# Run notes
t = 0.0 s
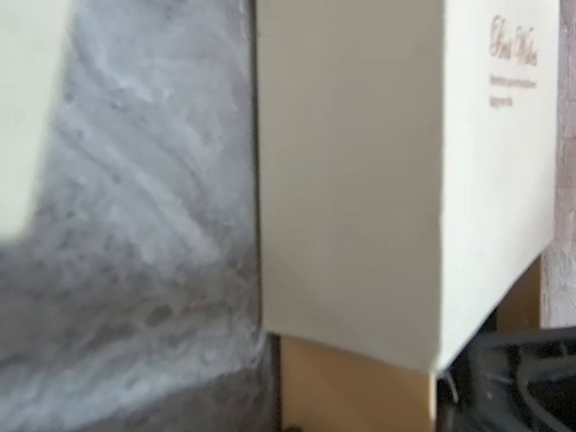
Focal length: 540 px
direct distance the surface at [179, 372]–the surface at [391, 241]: 0.04 m
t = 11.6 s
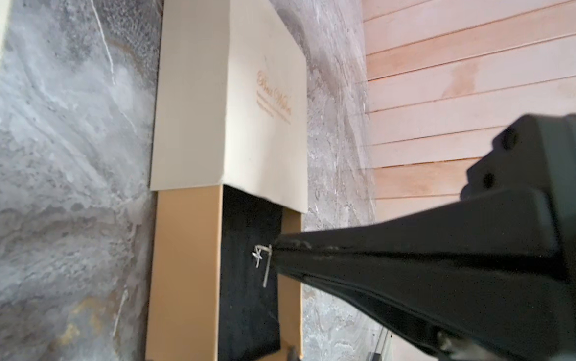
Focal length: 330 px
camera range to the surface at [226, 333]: 0.13 m
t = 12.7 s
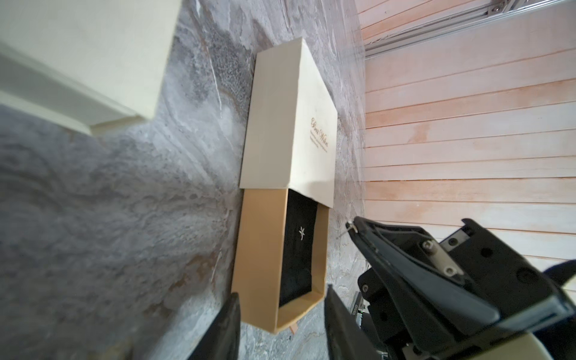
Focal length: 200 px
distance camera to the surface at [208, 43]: 0.11 m
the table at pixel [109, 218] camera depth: 0.07 m
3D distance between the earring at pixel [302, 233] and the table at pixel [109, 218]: 0.12 m
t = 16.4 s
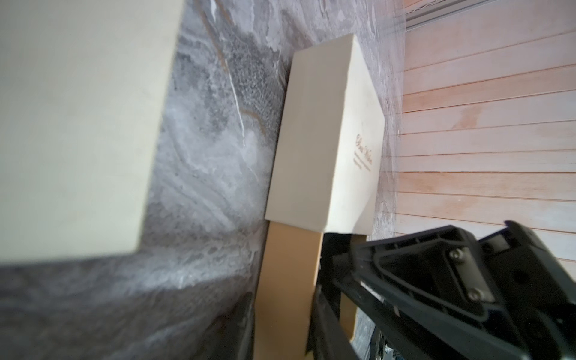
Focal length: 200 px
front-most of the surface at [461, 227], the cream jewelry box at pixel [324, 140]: the cream jewelry box at pixel [324, 140]
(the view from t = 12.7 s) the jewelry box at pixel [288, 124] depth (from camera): 0.12 m
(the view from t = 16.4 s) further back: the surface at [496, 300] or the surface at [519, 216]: the surface at [519, 216]
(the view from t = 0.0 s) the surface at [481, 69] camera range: 0.09 m
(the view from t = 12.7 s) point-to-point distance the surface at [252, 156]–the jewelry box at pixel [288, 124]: 0.03 m
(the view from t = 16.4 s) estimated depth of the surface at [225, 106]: 0.08 m
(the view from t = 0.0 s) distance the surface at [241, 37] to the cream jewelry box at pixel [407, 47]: 0.03 m
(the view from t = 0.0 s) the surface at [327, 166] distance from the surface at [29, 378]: 0.05 m
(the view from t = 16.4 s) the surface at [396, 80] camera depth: 0.47 m
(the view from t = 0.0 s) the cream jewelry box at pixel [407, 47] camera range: 0.08 m
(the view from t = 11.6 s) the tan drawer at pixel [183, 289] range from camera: 0.11 m
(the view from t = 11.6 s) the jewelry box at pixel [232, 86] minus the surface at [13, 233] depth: 0.04 m
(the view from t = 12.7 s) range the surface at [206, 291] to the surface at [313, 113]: 0.12 m
